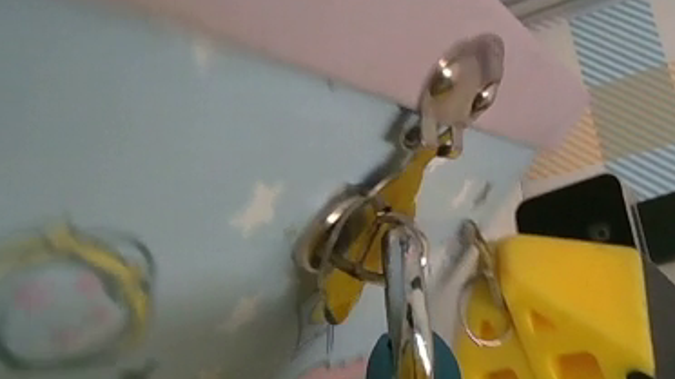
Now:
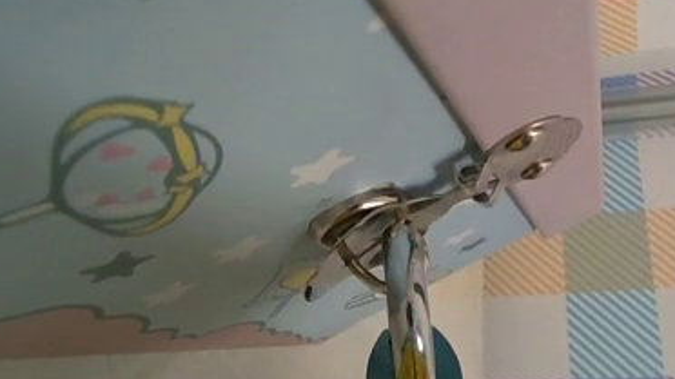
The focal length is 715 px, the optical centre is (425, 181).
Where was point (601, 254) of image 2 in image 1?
[632, 117]
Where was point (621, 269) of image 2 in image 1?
[654, 127]
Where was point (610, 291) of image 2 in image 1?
[647, 150]
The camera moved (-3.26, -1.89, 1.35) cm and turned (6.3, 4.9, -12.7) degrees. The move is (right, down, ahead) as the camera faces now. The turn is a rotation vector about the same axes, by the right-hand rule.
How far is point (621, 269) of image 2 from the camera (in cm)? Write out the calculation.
Same point in image 1: (654, 127)
Lens distortion: small
Without the rotation = (654, 127) rotated by (-6.3, -4.9, 12.7) degrees = (586, 249)
Parallax in x = 586 - 621 = -35 px
Pixels from centre = 586 - 425 = 161 px
Depth = (focal length * move right - pixels from centre * move ahead) / parallax = (715 * (-3.26) - 161 * 1.35) / (-35) = (-2330.9 - 217.35) / (-35) = -2548.25 / (-35) = 72.8 cm
